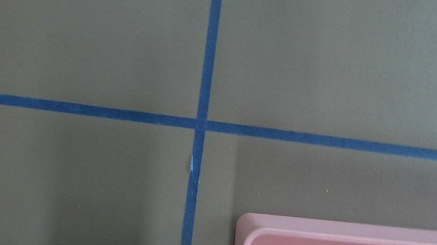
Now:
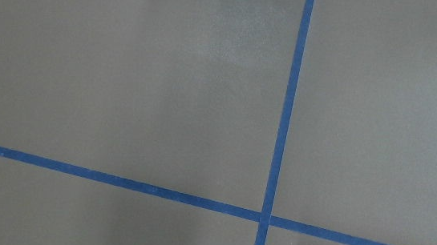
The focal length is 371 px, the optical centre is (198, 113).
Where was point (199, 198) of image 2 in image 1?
[127, 112]
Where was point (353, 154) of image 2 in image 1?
[292, 45]
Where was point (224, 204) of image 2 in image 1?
[156, 115]
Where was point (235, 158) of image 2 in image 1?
[163, 64]
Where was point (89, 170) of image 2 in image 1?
[1, 96]
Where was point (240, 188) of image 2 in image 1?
[171, 96]
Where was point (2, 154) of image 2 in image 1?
out of view
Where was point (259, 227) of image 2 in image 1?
[195, 134]
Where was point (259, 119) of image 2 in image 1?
[186, 18]
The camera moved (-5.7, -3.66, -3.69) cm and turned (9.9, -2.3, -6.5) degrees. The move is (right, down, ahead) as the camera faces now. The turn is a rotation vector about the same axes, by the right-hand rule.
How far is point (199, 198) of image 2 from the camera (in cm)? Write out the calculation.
In image 1: (127, 112)
Lens distortion: small
Corrected for the turn = (127, 112) rotated by (-9.9, 2.3, 6.5) degrees = (138, 169)
Shift in x = 138 − 199 = -61 px
Pixels from centre = 138 − 198 = -60 px
Depth = (focal length × move right − pixels from centre × move ahead) ÷ shift = (371 × (-5.7) − (-60) × (-3.69)) ÷ (-61) = (-2114.7 − 221.4) ÷ (-61) = -2336.1 ÷ (-61) = 38.3 cm
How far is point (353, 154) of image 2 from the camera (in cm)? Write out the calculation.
In image 1: (292, 45)
Lens distortion: small
Corrected for the turn = (292, 45) rotated by (-9.9, 2.3, 6.5) degrees = (310, 121)
Shift in x = 310 − 353 = -43 px
Pixels from centre = 310 − 198 = 112 px
Depth = (focal length × move right − pixels from centre × move ahead) ÷ shift = (371 × (-5.7) − 112 × (-3.69)) ÷ (-43) = (-2114.7 − (-413.28)) ÷ (-43) = -1701.42 ÷ (-43) = 39.6 cm
